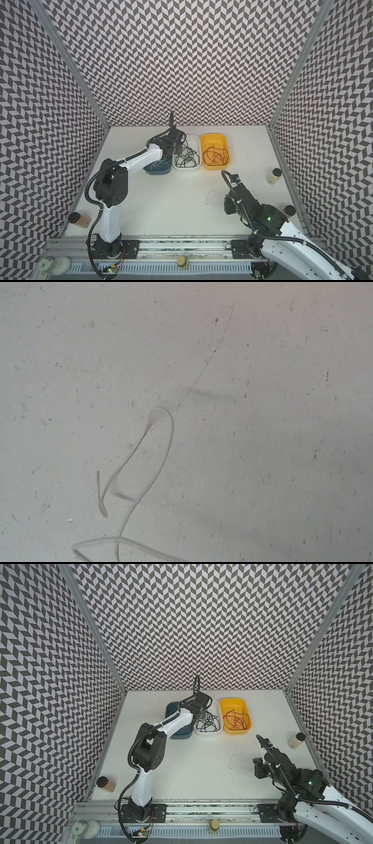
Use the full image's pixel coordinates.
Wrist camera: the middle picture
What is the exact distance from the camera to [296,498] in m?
0.223

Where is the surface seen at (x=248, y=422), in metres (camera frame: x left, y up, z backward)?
(-0.042, 0.000, -0.242)

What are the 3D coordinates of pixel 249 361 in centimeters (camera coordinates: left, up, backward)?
(-4.4, 3.9, -25.2)

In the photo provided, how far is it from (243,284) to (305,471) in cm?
13.3

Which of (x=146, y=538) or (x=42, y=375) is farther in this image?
(x=42, y=375)

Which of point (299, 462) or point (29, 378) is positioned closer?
point (299, 462)

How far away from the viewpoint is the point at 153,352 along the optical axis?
27.2 cm

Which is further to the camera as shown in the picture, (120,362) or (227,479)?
(120,362)

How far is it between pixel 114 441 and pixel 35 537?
8.0 cm

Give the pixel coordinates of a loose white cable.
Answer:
[137, 499]

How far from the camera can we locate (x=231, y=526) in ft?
0.750

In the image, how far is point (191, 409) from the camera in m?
0.254

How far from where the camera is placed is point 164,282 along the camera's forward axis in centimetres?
28.3

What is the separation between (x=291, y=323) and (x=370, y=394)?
0.221 ft

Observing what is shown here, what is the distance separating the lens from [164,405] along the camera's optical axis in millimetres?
259

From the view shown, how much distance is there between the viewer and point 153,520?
0.241m

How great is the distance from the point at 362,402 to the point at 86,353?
7.81 inches

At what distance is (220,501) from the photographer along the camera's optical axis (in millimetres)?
234
